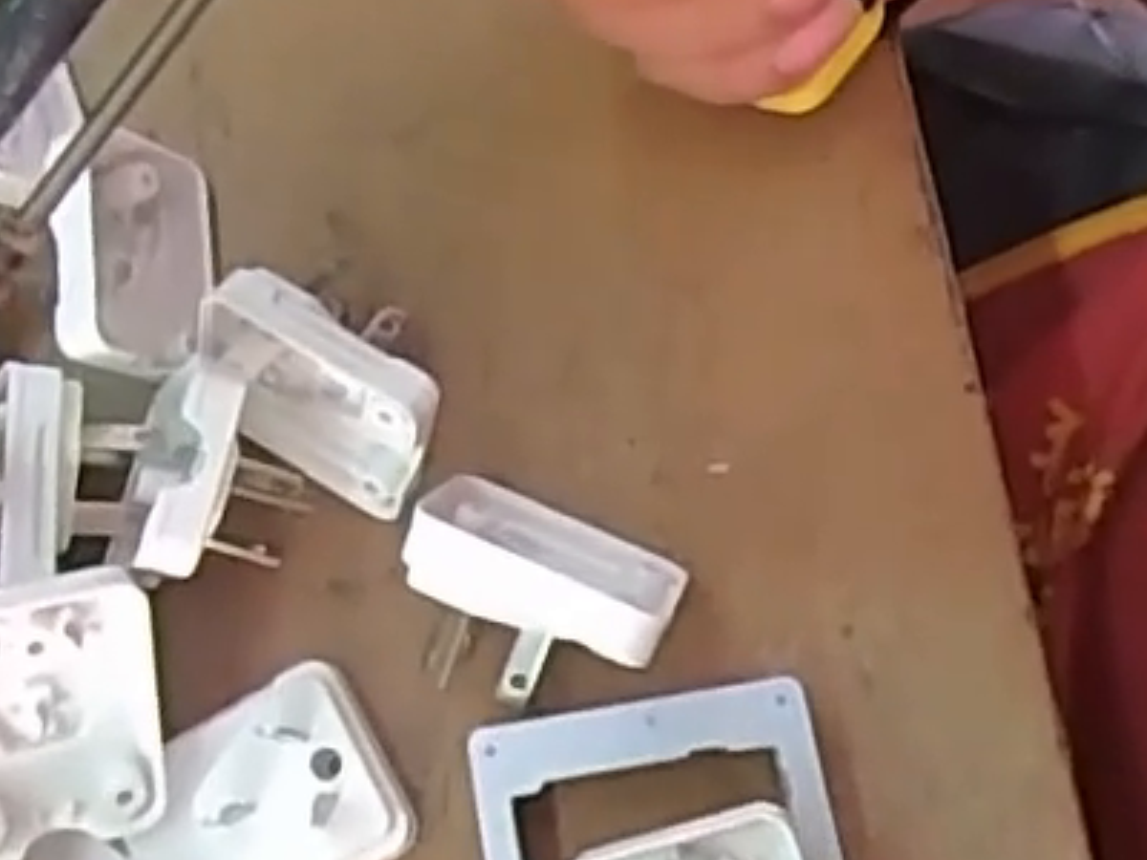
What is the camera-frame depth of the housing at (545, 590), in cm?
29.1
